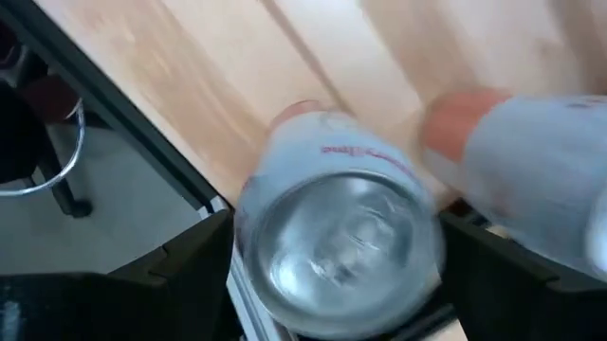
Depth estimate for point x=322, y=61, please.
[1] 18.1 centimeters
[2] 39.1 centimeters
1
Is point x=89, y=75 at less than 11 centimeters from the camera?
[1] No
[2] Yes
1
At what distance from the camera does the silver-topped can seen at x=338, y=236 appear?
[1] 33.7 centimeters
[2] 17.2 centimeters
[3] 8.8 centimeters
3
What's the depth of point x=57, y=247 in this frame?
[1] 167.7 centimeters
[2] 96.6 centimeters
2
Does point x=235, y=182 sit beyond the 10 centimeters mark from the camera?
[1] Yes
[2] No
1
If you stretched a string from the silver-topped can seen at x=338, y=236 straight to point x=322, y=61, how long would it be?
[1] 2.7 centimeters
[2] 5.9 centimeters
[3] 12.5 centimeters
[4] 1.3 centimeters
3
